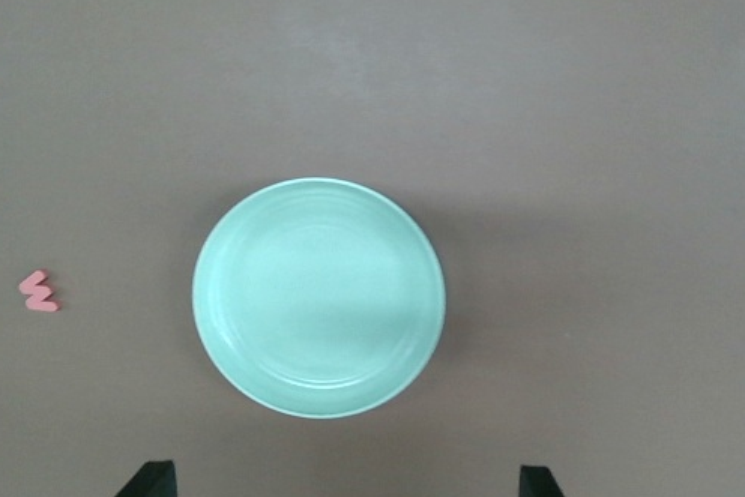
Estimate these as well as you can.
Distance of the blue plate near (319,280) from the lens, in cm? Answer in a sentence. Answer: The blue plate near (319,280) is at a depth of 47.8 cm.
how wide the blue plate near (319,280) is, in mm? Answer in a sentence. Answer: The blue plate near (319,280) is approximately 199 mm in width.
